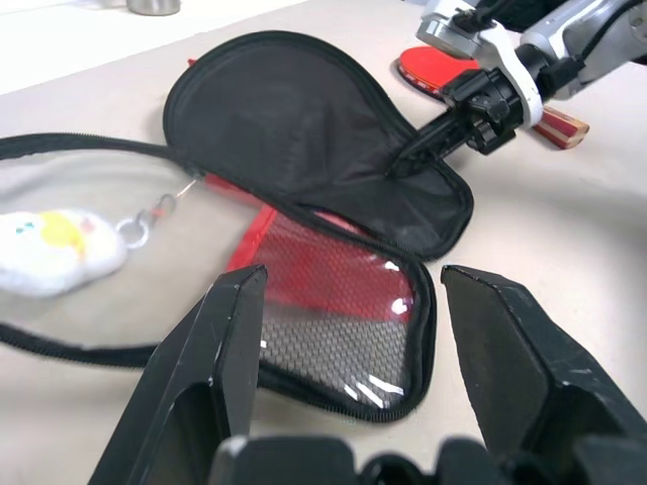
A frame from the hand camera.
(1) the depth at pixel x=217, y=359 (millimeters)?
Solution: Estimated at 63 mm.
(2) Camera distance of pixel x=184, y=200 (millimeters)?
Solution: I'd estimate 274 mm.
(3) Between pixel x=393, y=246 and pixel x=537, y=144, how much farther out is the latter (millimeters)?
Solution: That's about 154 mm.
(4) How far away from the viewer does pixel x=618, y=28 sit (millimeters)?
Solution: The depth is 275 mm.
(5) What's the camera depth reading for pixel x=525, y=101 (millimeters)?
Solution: Its depth is about 279 mm.
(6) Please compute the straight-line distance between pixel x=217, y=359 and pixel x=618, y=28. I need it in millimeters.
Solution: Estimated: 351 mm.
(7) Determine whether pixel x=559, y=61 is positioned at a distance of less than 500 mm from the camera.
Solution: yes
